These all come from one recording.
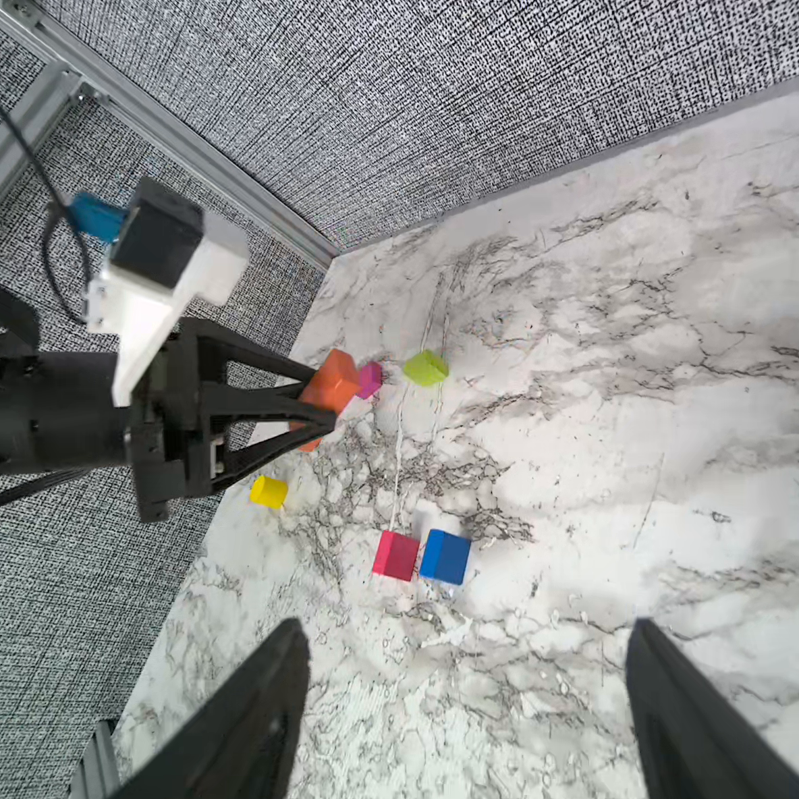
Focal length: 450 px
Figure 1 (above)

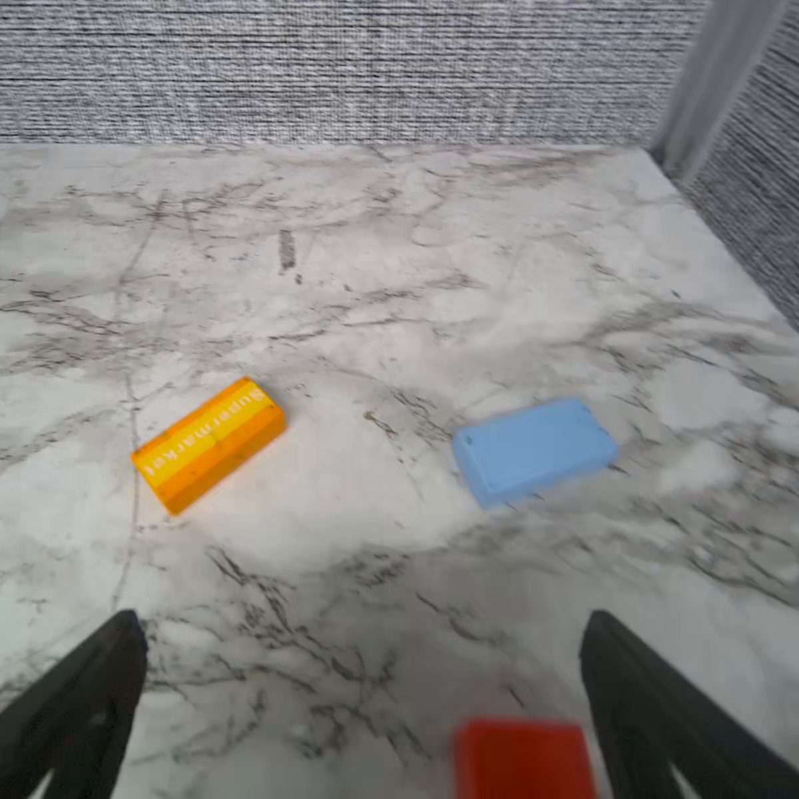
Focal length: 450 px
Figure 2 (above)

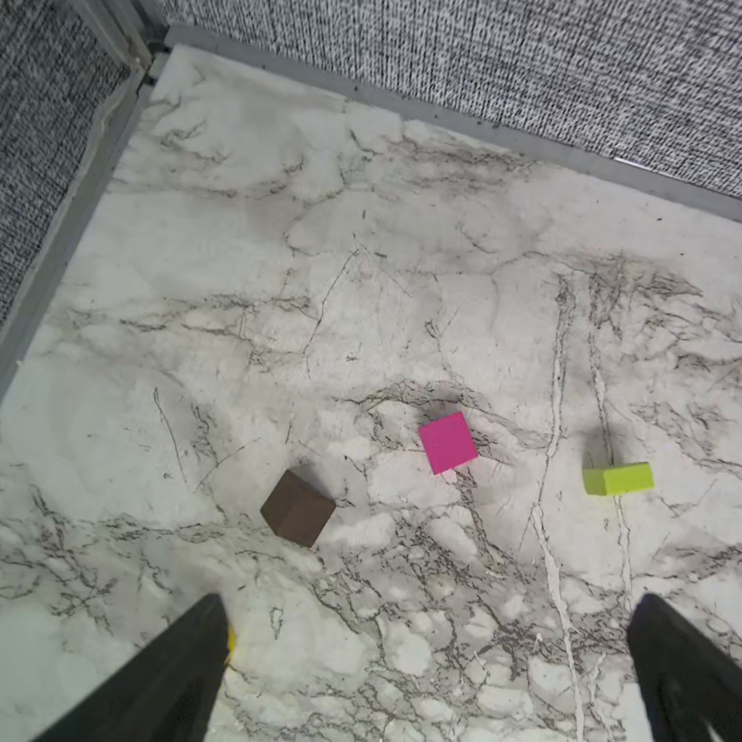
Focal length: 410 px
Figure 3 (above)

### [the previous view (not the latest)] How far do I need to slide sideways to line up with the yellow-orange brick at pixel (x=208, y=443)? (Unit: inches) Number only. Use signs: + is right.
-2.4

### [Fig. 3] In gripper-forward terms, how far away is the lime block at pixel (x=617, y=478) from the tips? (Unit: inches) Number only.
5.3

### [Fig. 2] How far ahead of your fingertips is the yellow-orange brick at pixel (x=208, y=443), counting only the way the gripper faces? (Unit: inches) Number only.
3.6

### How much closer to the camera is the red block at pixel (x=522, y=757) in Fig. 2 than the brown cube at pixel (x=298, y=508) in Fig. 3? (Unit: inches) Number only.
5.4

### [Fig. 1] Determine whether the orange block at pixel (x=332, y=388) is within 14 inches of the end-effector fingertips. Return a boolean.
True

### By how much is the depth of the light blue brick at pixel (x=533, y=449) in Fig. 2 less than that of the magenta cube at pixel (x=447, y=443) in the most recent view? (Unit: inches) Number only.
3.1

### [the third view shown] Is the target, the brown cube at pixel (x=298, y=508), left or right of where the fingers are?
left

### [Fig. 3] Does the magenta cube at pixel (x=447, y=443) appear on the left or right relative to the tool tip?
right

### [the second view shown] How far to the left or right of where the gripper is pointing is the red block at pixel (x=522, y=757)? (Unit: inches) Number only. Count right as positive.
1.6

